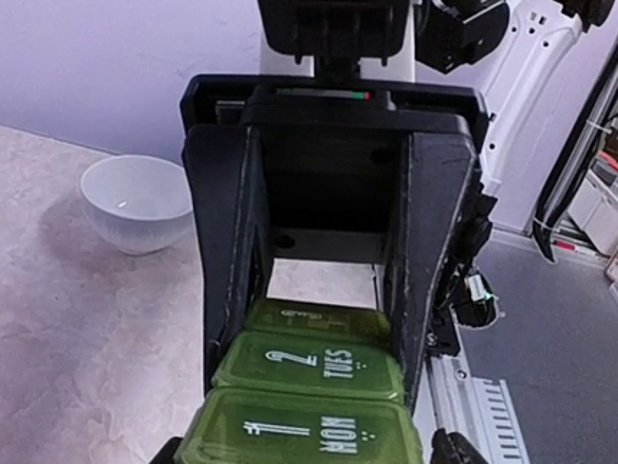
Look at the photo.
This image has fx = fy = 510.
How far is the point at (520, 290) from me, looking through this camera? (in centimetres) Roughly 62 centimetres.
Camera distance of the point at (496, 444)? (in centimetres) I'd estimate 40 centimetres.
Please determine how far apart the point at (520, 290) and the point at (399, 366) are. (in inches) Straight line: 23 inches.
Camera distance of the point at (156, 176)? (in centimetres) Close to 51 centimetres.
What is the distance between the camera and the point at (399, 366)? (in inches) That's 4 inches.
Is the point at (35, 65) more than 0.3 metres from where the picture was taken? yes
